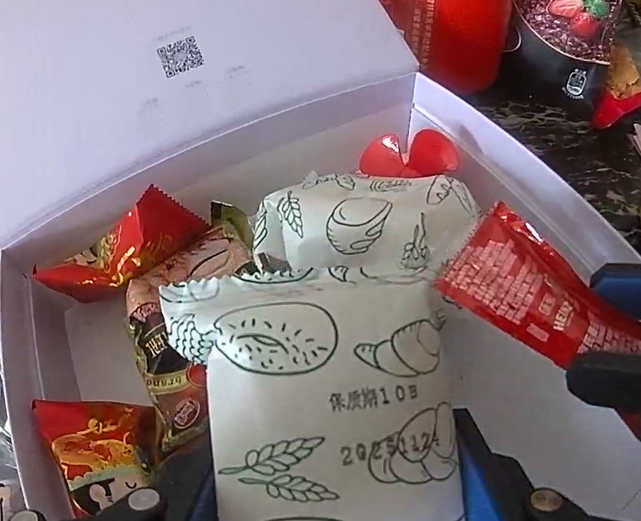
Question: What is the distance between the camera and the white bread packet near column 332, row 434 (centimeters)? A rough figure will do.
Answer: about 8 centimeters

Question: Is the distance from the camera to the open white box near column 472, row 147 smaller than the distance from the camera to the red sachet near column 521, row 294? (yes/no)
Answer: no

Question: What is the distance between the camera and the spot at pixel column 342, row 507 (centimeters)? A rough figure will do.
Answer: about 8 centimeters

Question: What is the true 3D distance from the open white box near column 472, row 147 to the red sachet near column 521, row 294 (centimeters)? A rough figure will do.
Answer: about 11 centimeters

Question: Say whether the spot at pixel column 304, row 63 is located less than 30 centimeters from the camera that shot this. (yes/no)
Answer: yes

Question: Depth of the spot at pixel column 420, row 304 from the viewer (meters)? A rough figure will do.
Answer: about 0.10 meters

